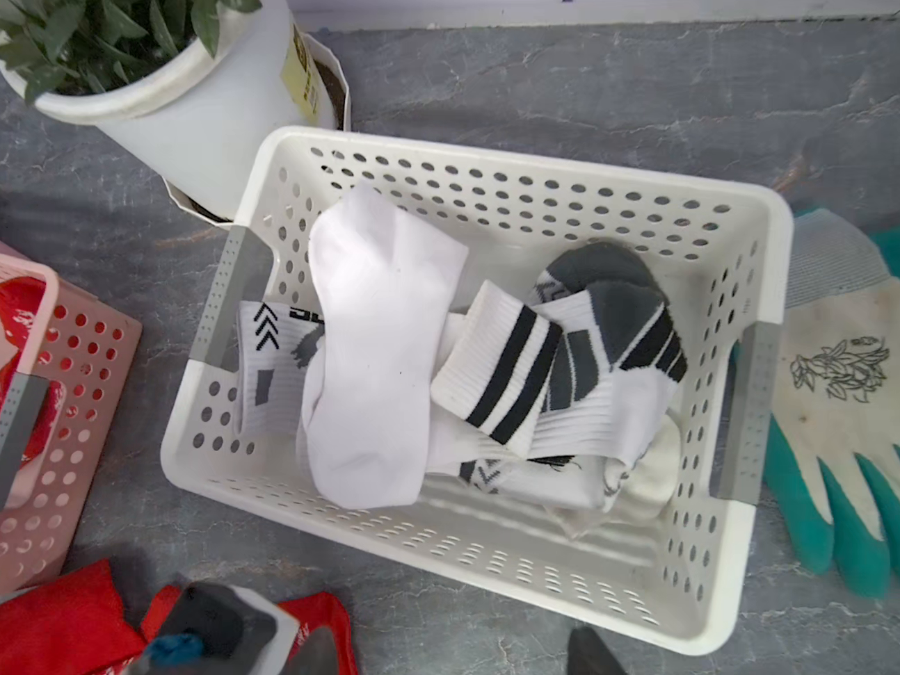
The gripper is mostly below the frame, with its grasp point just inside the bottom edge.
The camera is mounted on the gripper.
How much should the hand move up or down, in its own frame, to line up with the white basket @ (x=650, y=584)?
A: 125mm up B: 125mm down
B
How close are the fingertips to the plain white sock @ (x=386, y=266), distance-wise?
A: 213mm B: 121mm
A
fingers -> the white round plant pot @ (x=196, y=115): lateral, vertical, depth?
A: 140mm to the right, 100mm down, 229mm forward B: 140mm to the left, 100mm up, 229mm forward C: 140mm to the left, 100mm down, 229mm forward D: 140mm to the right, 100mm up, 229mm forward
B
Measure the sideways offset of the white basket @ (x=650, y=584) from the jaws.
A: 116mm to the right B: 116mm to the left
A
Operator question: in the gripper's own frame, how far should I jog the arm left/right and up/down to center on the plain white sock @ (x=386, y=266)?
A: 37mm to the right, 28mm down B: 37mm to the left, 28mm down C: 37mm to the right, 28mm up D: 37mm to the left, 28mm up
D
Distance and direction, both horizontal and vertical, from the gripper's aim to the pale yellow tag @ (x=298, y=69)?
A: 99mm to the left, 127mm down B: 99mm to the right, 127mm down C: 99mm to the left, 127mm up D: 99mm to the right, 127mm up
C
